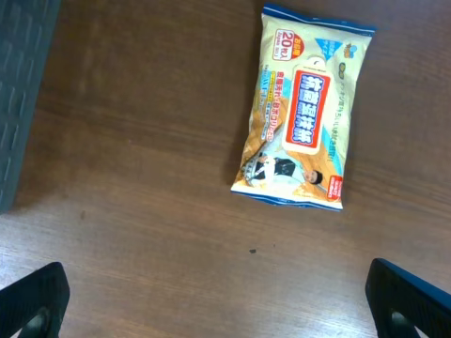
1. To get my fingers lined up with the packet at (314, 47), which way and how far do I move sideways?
11.0cm right.
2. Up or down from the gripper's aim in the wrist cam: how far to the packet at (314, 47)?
4.5cm up.
